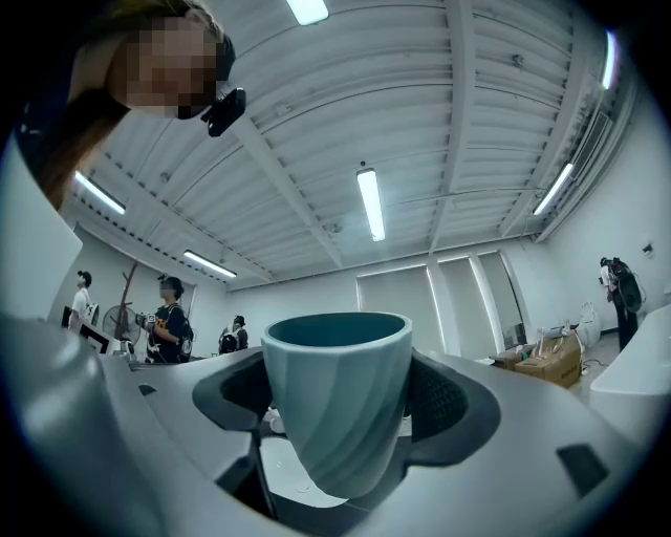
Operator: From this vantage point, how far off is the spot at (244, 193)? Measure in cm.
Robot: The camera is 206.0 centimeters from the spot at (244, 193).
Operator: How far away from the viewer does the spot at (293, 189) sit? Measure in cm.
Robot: Depth: 197.2 centimeters.
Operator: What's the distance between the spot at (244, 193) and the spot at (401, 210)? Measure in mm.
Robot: Looks like 2565 millimeters.
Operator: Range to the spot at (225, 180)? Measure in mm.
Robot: The camera is 1809 millimeters from the spot at (225, 180).
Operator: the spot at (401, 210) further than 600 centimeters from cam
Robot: no
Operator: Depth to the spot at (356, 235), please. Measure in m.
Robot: About 3.170 meters.
